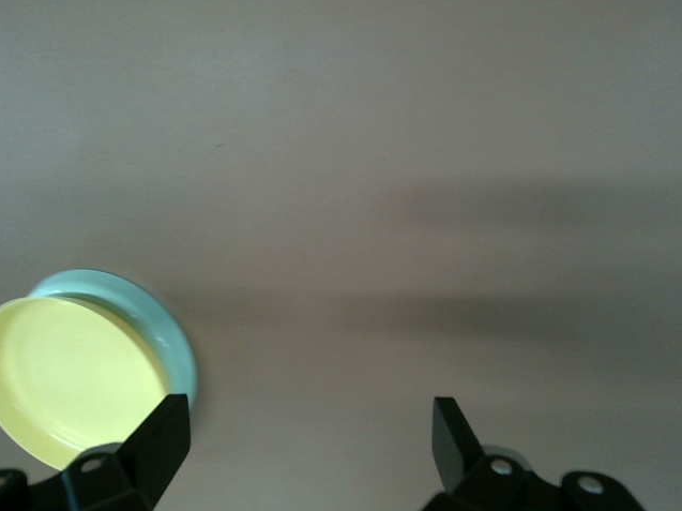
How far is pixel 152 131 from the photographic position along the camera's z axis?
12.68 inches

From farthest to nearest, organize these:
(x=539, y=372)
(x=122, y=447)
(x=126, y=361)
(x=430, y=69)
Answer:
(x=126, y=361) → (x=539, y=372) → (x=430, y=69) → (x=122, y=447)

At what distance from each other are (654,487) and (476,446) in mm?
340

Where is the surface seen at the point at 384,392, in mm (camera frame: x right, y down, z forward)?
(37, 117, 353)

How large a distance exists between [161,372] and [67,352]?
95mm

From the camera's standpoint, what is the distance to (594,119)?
270 millimetres

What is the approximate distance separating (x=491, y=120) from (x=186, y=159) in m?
0.23

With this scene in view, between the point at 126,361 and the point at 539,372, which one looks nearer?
the point at 539,372

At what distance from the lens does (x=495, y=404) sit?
1.113 feet

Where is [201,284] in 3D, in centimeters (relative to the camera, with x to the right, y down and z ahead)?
(-11.8, 2.5, 35.2)

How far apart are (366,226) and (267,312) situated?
0.370ft

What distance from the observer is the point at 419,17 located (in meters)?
0.27

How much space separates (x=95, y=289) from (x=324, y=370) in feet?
0.68

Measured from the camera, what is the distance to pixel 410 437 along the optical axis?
1.186ft

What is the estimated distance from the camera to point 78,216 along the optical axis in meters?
0.35

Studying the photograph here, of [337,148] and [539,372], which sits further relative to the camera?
[539,372]

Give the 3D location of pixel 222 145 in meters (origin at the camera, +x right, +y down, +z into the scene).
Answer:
(-0.091, -0.084, 0.316)

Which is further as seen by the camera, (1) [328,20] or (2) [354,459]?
(2) [354,459]

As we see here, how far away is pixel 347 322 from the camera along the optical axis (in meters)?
0.34

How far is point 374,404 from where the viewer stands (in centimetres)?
35.8

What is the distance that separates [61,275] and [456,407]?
1.212 ft

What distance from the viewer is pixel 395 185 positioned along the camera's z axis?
30.3 centimetres

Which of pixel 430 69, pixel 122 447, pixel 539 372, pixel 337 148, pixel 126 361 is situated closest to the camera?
pixel 122 447
